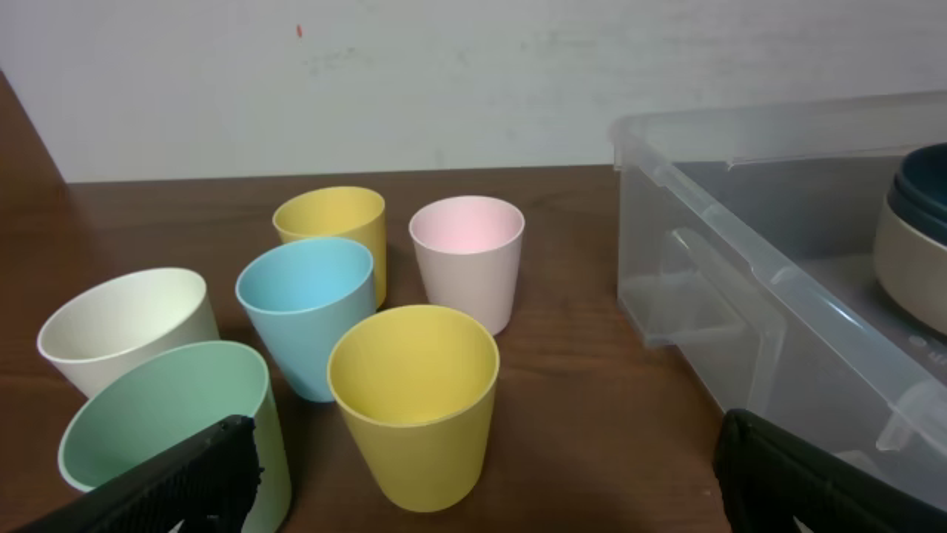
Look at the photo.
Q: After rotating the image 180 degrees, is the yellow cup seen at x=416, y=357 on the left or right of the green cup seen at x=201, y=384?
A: left
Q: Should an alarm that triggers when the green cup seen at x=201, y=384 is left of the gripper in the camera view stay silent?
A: no
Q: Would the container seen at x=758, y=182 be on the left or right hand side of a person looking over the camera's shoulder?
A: right
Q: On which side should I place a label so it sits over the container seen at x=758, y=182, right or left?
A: right
